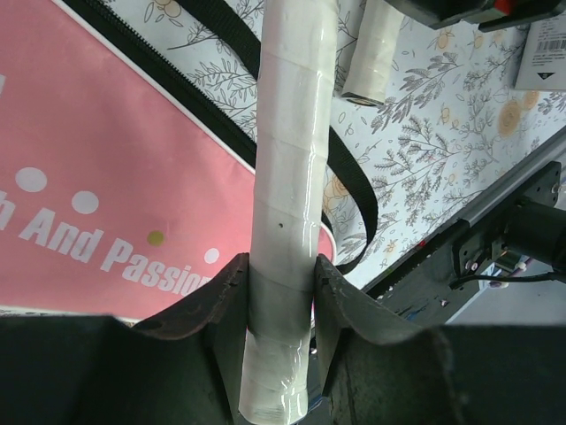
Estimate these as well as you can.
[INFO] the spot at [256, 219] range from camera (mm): 124
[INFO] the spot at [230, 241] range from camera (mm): 217
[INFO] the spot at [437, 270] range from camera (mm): 380
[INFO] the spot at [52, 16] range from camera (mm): 145
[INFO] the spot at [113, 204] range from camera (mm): 177
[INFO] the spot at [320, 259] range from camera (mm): 131
